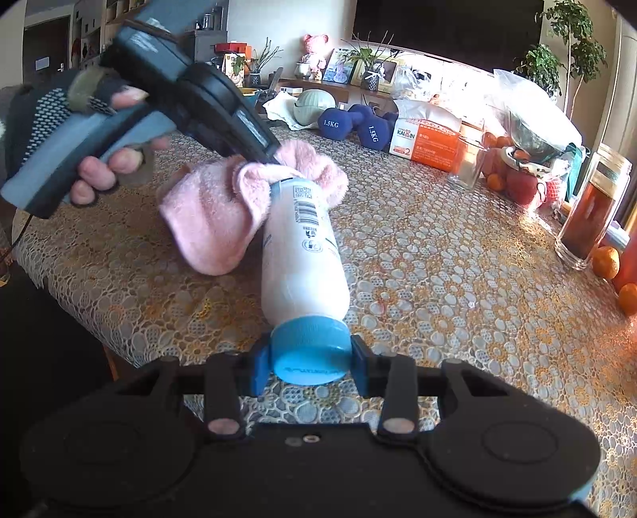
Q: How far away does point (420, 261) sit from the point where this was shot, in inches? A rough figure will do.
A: about 10 in
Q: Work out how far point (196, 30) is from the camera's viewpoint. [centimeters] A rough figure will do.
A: about 175 cm
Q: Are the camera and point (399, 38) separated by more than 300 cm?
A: no
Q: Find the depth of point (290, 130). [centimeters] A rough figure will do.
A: about 55 cm
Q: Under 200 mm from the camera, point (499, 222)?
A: no
